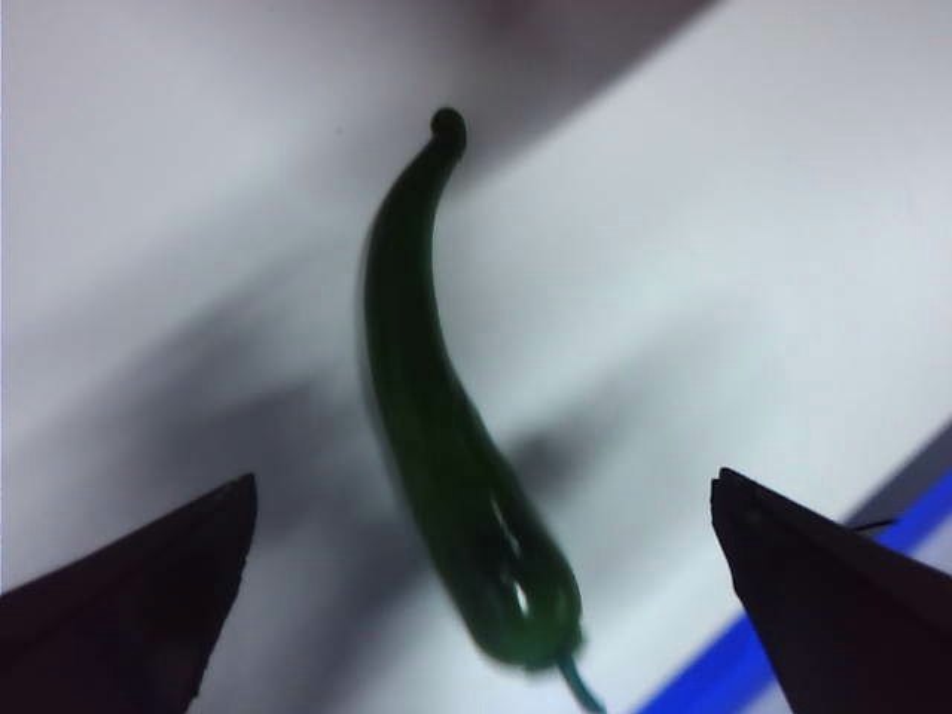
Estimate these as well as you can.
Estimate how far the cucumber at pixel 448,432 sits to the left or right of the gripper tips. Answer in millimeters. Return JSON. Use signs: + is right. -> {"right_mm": -10}
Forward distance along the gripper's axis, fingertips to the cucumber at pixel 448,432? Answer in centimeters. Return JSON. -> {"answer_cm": 4.5}
